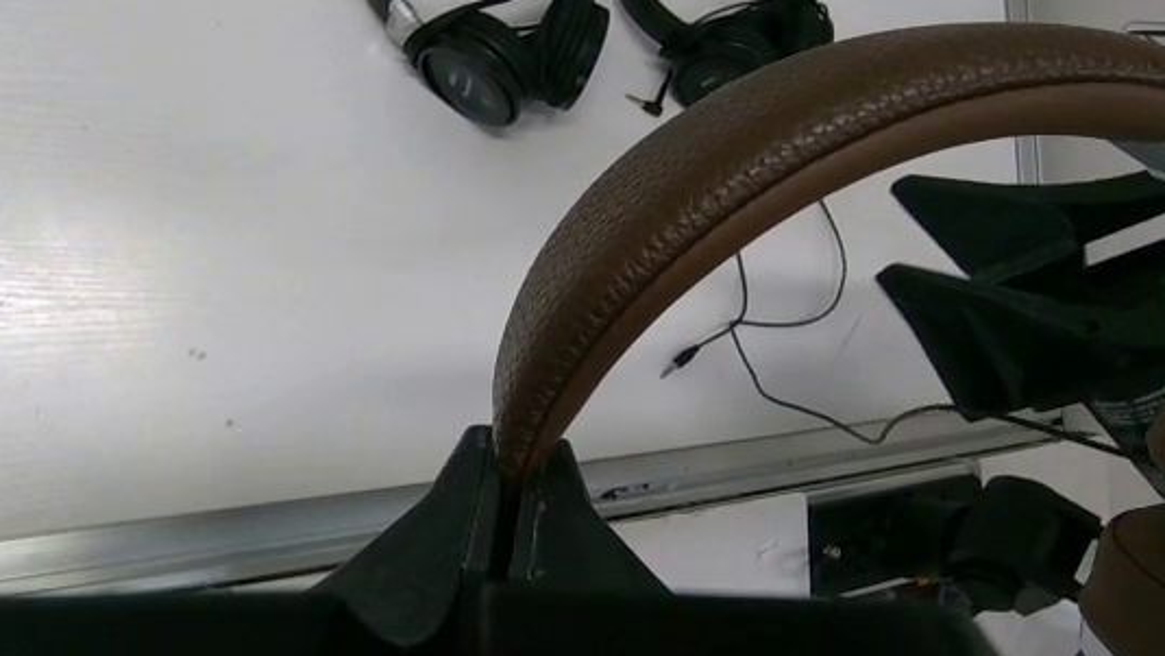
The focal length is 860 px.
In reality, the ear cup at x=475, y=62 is 6.3 centimeters wide.
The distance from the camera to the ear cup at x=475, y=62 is 46.6 centimeters.
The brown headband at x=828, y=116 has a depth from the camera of 10.4 centimeters.
